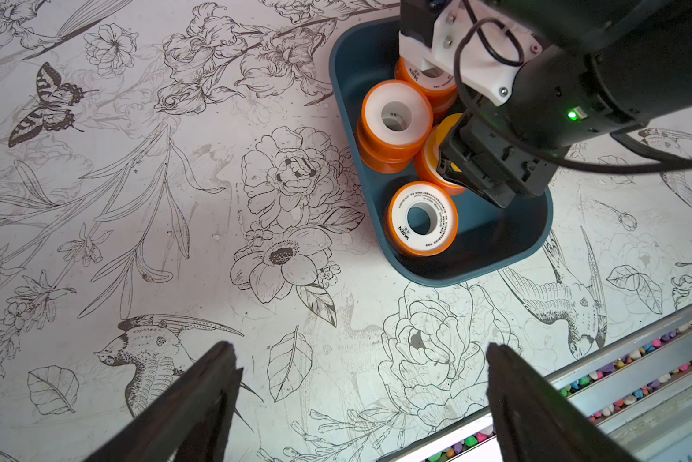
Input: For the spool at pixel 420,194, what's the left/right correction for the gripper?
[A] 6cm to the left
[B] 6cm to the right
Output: B
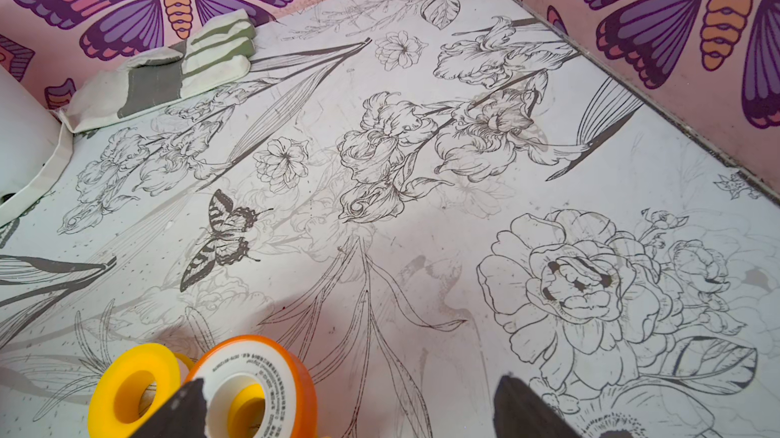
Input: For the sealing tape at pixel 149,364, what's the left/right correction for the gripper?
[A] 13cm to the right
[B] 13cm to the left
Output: B
